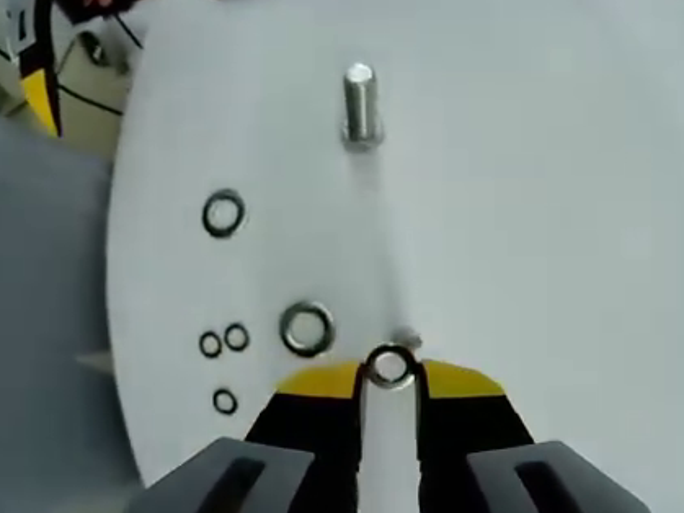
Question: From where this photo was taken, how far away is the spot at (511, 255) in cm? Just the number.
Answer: 21.3

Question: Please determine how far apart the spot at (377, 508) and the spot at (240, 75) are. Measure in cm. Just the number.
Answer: 35.3

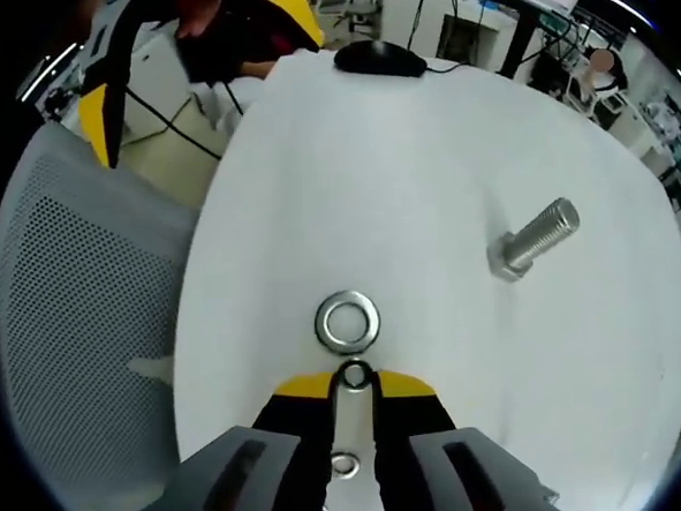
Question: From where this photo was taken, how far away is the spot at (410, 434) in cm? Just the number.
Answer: 5.9

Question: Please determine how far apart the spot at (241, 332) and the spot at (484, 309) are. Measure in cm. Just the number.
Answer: 15.0

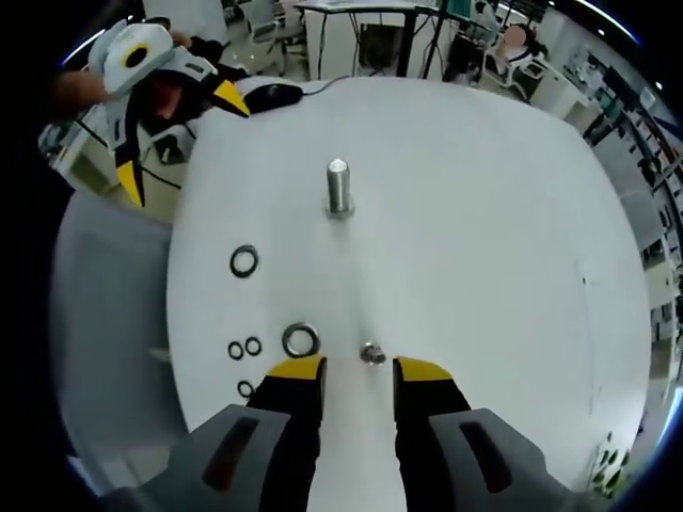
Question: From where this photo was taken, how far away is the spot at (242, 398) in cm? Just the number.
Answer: 17.3

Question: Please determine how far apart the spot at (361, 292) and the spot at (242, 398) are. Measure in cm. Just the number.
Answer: 16.0

